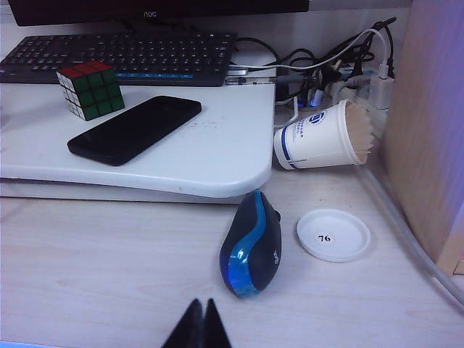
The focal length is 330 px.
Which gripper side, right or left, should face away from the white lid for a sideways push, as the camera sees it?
left
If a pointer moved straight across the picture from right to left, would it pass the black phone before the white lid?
no
